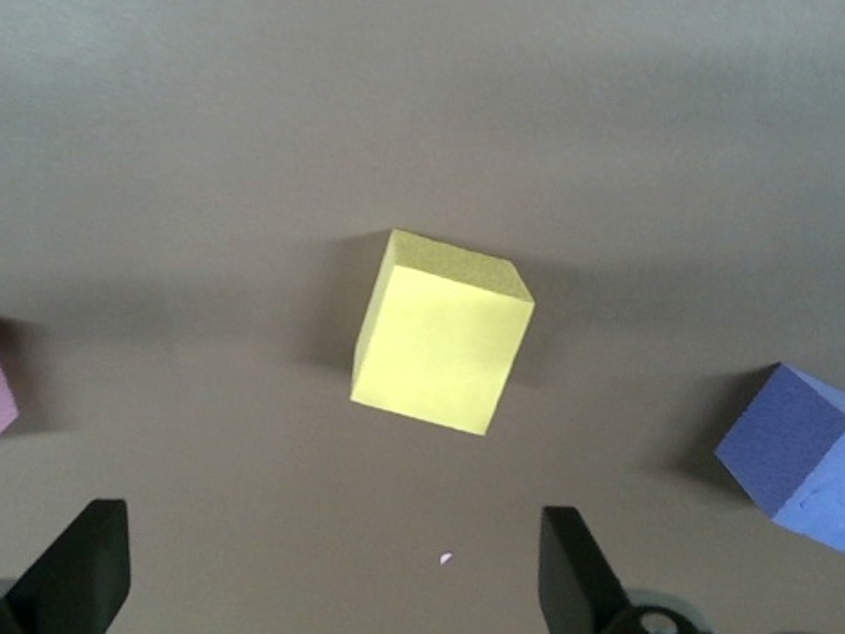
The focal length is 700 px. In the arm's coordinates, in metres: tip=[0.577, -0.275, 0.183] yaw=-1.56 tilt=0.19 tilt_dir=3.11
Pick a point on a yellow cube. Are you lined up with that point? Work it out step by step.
Yellow cube: pixel (443, 336)
Where the gripper would land: (360, 298)
Error right in the picture ≈ 0.035 m
Error up in the picture ≈ 0.003 m
Picture right, in the arm's axes = (cos(yaw), sin(yaw)) = (cos(-1.56), sin(-1.56)) = (0.011, -1.000)
Picture up, in the arm's axes = (-sin(yaw), cos(yaw)) = (1.000, 0.011)
Move = error right · picture right + error up · picture up = 0.035 · (0.011, -1.000) + 0.003 · (1.000, 0.011) = (0.003, -0.035) m
New position = tip + move = (0.577, -0.275) + (0.003, -0.035) = (0.580, -0.310) m
Distance to move = √(0.003² + (-0.035)²) = 0.035 m
Lined up (within 0.02 m)? 0.035 ≥ 0.02, so no
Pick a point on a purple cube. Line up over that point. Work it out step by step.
Purple cube: pixel (835, 465)
Where the gripper would land: (360, 298)
Error right in the picture ≈ 0.207 m
Error up in the picture ≈ -0.063 m
Picture right, in the arm's axes = (cos(yaw), sin(yaw)) = (cos(-1.56), sin(-1.56)) = (0.011, -1.000)
Picture up, in the arm's axes = (-sin(yaw), cos(yaw)) = (1.000, 0.011)
Move = error right · picture right + error up · picture up = 0.207 · (0.011, -1.000) + (-0.063) · (1.000, 0.011) = (-0.061, -0.208) m
New position = tip + move = (0.577, -0.275) + (-0.061, -0.208) = (0.516, -0.483) m
Distance to move = √((-0.061)² + (-0.208)²) = 0.217 m
Lined up before the move (within 0.02 m)? 0.217 ≥ 0.02, so no
